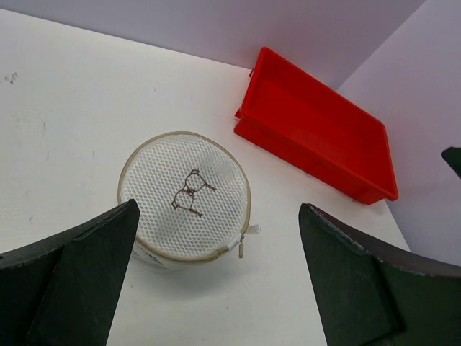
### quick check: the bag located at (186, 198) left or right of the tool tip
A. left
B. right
A

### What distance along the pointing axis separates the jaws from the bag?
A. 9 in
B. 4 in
B

